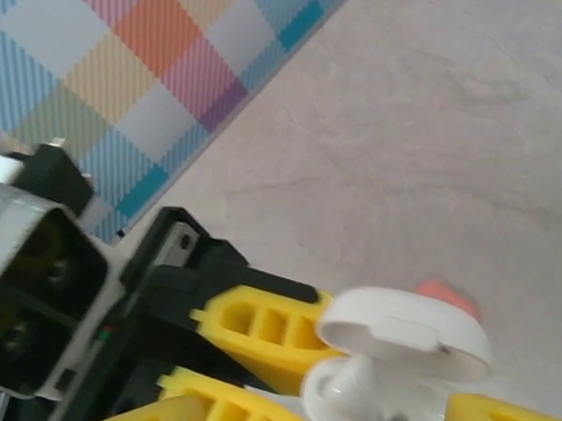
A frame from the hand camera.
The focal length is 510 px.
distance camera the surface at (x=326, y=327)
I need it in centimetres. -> 13.3 centimeters
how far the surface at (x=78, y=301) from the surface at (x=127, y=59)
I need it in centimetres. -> 58.6 centimeters
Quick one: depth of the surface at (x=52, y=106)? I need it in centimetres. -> 64.0 centimeters
